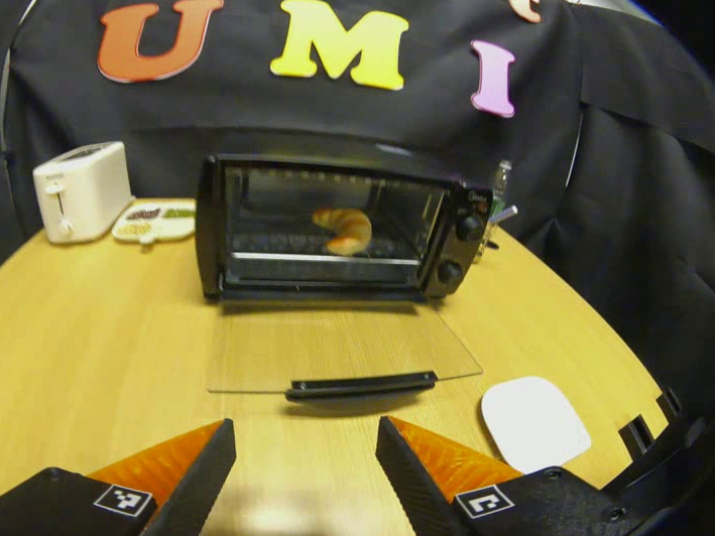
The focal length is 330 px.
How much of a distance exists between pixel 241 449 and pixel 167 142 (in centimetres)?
69.9

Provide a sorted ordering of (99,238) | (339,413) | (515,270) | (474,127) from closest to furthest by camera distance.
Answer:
(339,413) < (99,238) < (515,270) < (474,127)

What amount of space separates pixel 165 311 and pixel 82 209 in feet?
0.86

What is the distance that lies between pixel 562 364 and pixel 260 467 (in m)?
0.41

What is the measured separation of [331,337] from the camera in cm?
33.9

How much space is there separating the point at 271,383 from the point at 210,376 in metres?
0.06

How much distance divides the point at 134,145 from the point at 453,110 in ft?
2.60

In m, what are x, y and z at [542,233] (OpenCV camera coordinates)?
(0.650, -0.147, 0.993)

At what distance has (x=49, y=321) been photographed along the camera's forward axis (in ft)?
0.79

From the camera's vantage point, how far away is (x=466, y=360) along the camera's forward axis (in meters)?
0.34

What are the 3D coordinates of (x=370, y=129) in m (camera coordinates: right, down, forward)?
(0.041, -0.382, 0.717)

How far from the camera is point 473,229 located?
0.35 metres

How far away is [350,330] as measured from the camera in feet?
1.16

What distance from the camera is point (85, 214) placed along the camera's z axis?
1.178 feet

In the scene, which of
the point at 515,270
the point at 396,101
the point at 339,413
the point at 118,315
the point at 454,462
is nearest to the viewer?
the point at 454,462

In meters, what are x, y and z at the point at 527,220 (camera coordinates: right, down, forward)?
(0.566, -0.185, 0.950)

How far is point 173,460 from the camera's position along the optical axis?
0.275 feet

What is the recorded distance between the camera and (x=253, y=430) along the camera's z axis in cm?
21.9

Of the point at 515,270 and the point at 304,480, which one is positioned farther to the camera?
the point at 515,270

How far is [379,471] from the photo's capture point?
0.21 m

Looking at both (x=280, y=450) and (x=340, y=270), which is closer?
(x=280, y=450)

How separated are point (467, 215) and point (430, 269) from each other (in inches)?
3.49
